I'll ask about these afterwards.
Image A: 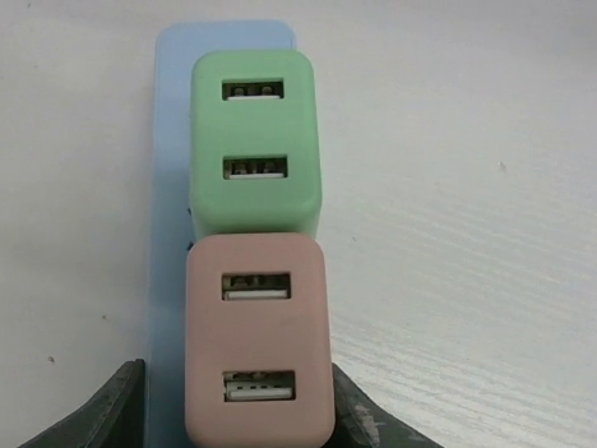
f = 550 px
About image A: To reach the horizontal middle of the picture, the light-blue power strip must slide right.
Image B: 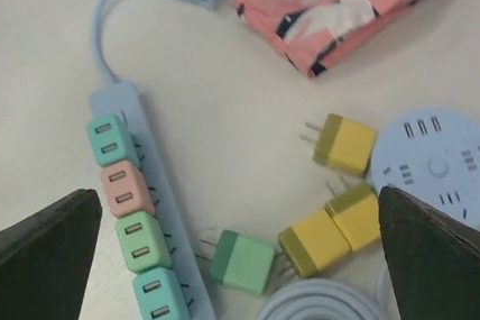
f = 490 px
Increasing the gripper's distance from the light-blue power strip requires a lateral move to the right.
